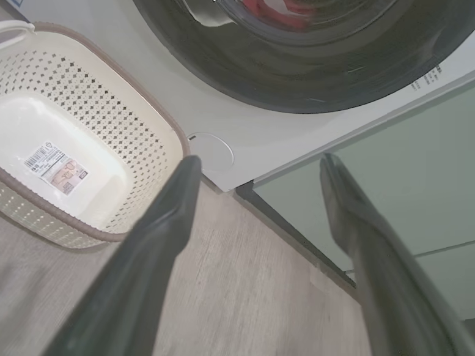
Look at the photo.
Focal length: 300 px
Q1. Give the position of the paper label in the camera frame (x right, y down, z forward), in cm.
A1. (-35.9, 3.8, 50.1)

